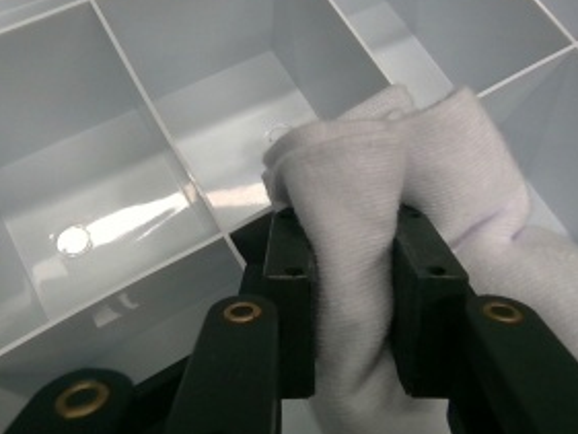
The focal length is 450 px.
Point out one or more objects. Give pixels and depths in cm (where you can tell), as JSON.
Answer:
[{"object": "white cloth", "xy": [391, 190]}, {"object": "pale grey divided tray", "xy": [21, 163], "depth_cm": 23.6}]

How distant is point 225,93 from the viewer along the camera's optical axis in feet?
0.868

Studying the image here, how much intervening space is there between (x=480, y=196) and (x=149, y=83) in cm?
19.7

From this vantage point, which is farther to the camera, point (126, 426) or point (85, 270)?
point (85, 270)

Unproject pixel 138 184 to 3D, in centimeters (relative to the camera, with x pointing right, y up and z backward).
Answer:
(-7.9, 1.7, -23.9)

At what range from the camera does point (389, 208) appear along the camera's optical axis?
9.5 cm

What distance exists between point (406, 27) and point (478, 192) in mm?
233

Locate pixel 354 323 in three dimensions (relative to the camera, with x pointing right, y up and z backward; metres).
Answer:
(0.013, -0.022, -0.090)

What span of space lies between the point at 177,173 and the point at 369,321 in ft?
0.572

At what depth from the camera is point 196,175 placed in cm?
24.5

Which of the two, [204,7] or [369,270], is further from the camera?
[204,7]

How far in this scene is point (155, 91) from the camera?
252 mm

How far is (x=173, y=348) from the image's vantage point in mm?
206

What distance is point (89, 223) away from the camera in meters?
0.230

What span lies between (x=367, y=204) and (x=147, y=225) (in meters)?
0.166

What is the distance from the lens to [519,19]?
0.236 m

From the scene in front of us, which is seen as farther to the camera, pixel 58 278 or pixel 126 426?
pixel 58 278

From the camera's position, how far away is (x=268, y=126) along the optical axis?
0.855 feet
